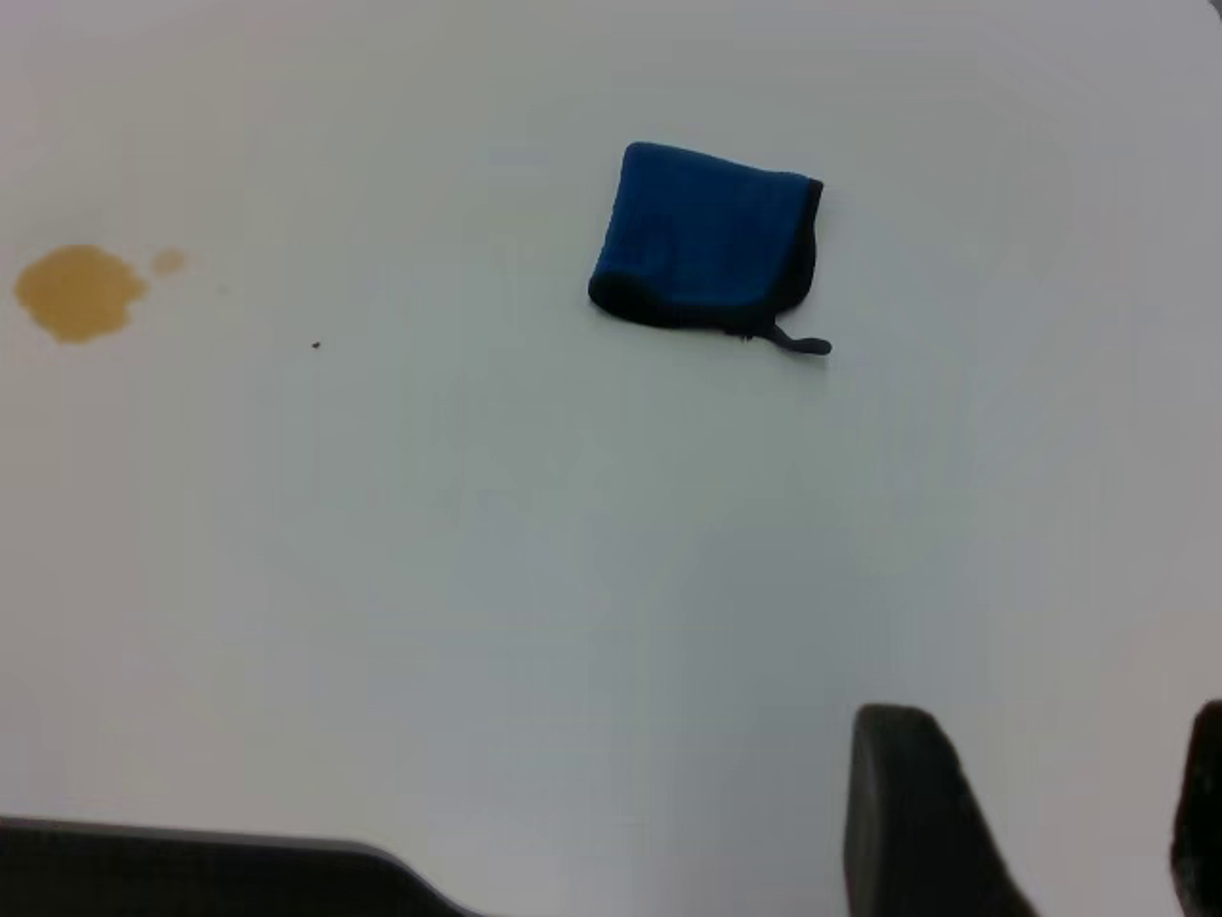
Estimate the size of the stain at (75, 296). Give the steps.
Actual size ≈ 5.2 cm
Opposite edges: (48, 330), (110, 254)
Size in the image = √((110 - 48)² + (330 - 254)²) = 98 px
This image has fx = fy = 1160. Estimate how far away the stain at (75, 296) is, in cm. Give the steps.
Depth = focal length · actual size / size in the image = 1160 · 5.2 / 98 = 61.6 cm
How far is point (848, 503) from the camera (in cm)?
54.1
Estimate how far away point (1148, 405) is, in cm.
57.4
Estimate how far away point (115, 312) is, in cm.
59.3
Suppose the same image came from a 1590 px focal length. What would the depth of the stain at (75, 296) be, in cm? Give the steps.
Depth = focal length · actual size / size in the image = 1590 · 5.2 / 98 = 84.4 cm
